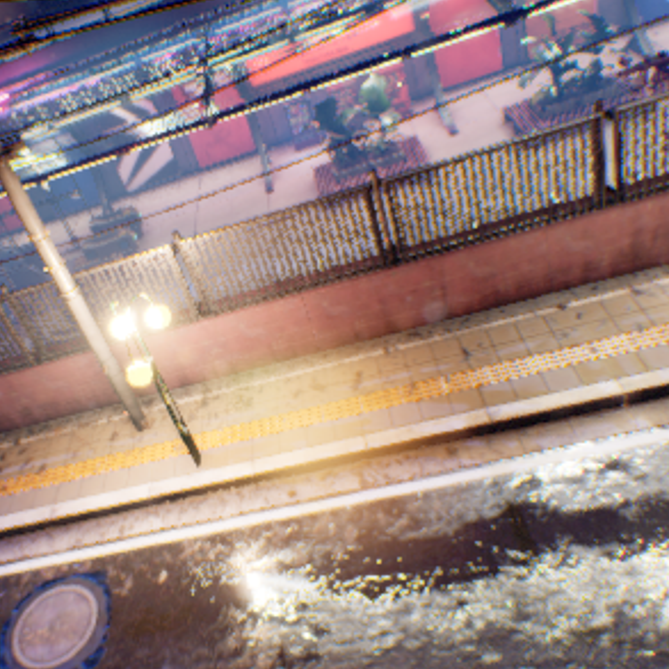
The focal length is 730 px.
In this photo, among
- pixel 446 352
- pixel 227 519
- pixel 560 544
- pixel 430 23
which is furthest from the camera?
pixel 430 23

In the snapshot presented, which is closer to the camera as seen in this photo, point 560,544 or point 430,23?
point 560,544

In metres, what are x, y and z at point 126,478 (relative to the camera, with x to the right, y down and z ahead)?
(-2.73, 1.89, 9.11)

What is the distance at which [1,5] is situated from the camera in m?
45.7

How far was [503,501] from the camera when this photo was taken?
7.95 meters

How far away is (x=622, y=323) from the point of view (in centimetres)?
940

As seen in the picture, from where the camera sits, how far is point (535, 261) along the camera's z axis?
9777 millimetres

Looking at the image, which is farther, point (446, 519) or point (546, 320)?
point (546, 320)

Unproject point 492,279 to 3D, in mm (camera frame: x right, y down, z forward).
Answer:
(1891, -667, 9856)

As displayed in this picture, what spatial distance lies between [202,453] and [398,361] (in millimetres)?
2798

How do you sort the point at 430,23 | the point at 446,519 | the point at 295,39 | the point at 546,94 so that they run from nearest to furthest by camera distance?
the point at 446,519 < the point at 295,39 < the point at 546,94 < the point at 430,23

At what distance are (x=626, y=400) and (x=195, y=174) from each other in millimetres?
26915

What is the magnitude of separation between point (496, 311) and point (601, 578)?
12.8 feet

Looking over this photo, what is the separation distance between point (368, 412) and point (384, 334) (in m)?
1.43

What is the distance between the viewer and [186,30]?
25.4 metres

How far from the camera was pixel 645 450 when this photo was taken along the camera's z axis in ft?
26.6

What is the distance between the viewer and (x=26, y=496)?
9.25 m

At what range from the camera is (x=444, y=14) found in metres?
30.2

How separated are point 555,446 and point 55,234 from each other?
2851 centimetres

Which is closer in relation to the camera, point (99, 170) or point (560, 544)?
point (560, 544)

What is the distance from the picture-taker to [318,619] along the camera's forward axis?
723cm

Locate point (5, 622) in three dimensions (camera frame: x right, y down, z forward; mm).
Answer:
(-3870, 3404, 7918)

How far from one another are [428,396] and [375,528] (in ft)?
6.13
